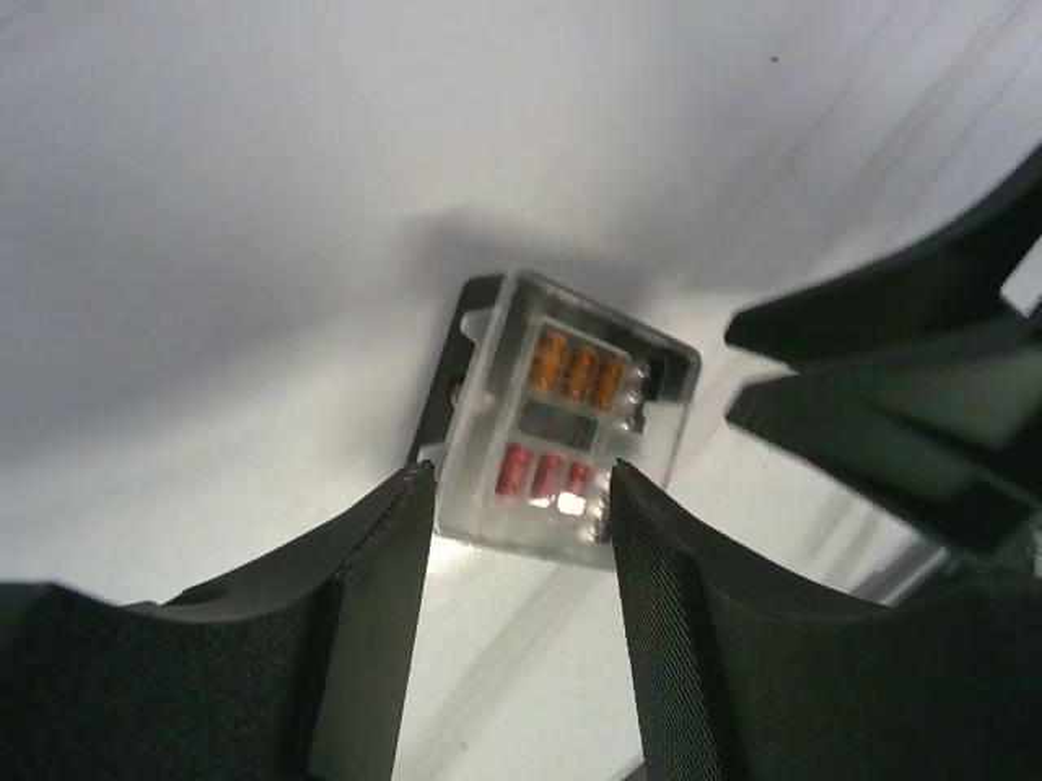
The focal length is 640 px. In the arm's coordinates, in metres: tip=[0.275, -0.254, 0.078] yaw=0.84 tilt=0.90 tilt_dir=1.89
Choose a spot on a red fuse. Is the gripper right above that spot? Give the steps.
Red fuse: pixel (518, 456)
Going straight down, the gripper lands at: (440, 438)
Offset right in the picture ≈ 0.022 m
Offset up in the picture ≈ -0.007 m
Picture right, in the arm's axes = (cos(yaw), sin(yaw)) = (cos(0.84), sin(0.84)) = (0.667, 0.745)
Picture up, in the arm's axes = (-sin(yaw), cos(yaw)) = (-0.745, 0.667)
Move = offset right × picture right + offset up × picture up = 0.022 × (0.667, 0.745) + (-0.007) × (-0.745, 0.667) = (0.020, 0.012) m
New position = tip + move = (0.275, -0.254) + (0.020, 0.012) = (0.295, -0.242) m
Length of the move = √(0.020² + 0.012²) = 0.023 m
Lined up (within 0.02 m)? 0.023 ≥ 0.02, so no
